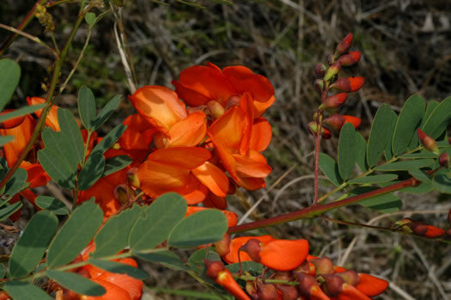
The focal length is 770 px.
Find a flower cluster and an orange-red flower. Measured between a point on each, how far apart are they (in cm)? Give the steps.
Flower cluster: at (338, 85), depth: about 20.7 cm
Orange-red flower: at (223, 86), depth: about 20.5 cm
Offset across the image: about 3.1 cm
Depth offset = 20.7 - 20.5 = 0.2 cm
Total distance = sqrt(offset across the image^2 + depth offset^2) = sqrt(3.1^2 + 0.2^2) = 3.1 cm
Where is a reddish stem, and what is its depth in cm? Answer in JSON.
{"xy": [320, 208], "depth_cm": 18.7}
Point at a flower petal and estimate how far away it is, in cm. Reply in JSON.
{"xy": [159, 107], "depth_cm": 20.3}
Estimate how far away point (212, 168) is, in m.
0.20
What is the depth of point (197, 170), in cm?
19.4
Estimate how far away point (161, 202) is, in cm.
17.1
